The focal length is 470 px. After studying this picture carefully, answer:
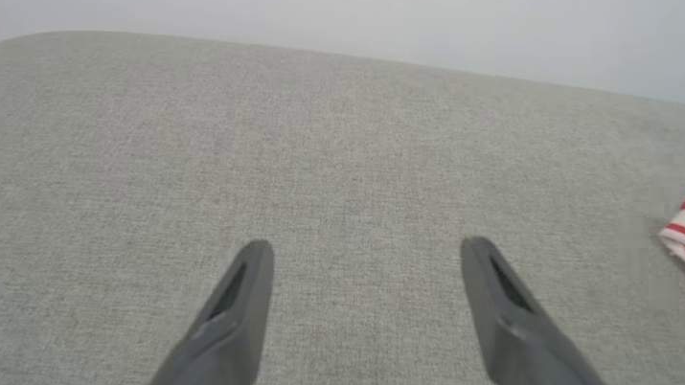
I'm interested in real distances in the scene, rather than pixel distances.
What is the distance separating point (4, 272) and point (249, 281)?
18.1 cm

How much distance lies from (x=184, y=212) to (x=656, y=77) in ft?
2.160

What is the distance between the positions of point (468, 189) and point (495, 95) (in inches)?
5.91

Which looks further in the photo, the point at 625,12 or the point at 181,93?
the point at 625,12

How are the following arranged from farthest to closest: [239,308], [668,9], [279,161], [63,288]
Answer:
[668,9] > [279,161] > [63,288] > [239,308]

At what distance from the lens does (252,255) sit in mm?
97

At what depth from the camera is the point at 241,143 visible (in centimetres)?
29.5

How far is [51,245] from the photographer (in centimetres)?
22.6

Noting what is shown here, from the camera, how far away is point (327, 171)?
276mm

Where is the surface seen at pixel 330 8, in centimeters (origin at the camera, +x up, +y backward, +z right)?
(22.9, -57.7, -1.6)

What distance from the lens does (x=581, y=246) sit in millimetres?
244

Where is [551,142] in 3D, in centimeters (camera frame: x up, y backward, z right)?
(3.6, -32.4, 14.6)

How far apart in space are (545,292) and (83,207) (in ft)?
0.758

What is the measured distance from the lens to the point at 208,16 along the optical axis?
0.587 metres

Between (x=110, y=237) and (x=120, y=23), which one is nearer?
(x=110, y=237)

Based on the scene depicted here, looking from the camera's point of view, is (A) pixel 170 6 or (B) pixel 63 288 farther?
(A) pixel 170 6

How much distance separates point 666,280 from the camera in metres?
0.231

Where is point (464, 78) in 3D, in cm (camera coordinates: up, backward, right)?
(10.6, -42.5, 11.1)

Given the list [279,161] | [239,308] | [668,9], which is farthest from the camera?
[668,9]

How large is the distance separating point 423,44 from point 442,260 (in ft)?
1.440

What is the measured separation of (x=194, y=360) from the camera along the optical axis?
7.4 cm

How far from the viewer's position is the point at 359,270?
0.223 meters

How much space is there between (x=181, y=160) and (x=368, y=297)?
14.0cm
